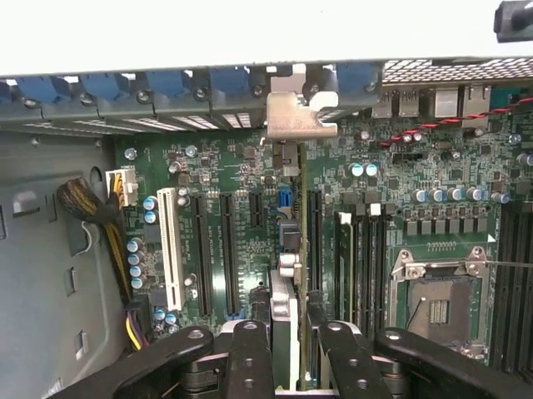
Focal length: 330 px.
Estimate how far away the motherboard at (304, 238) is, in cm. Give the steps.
Physical size ≈ 27.3 cm
Endpoints: (128, 239), (498, 237)
Size in the image = √((498 − 128)² + (239 − 237)²) = 370 px
Depth = focal length × physical size / size in the image = 330 × 27.3 / 370 = 24.3 cm
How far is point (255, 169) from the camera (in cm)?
22.9
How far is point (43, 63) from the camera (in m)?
0.076
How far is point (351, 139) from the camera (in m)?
0.228
